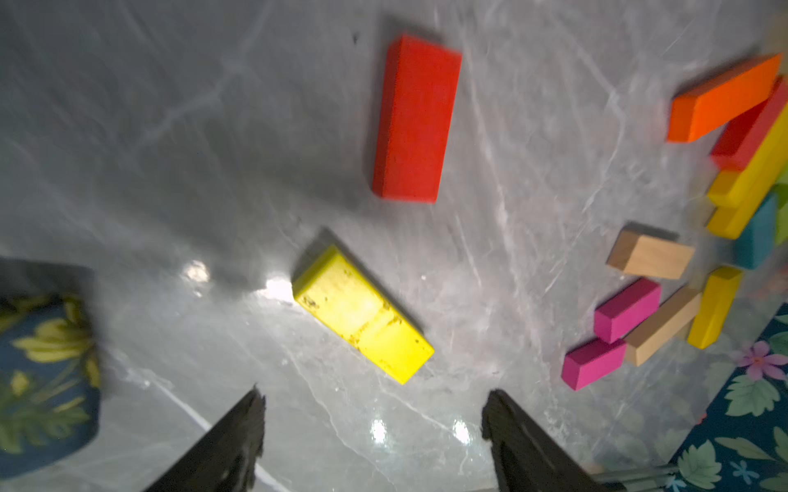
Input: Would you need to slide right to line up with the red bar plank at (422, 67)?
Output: yes
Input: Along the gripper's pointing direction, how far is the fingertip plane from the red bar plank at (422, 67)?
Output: 6.6 cm
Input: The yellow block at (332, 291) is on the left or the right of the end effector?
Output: left
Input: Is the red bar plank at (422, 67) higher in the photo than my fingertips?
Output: yes
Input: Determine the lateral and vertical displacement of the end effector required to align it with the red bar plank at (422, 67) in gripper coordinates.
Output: 1.7 cm right / 9.9 cm up
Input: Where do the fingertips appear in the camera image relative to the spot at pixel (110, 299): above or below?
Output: below
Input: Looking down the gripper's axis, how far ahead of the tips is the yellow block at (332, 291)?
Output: 4.5 cm
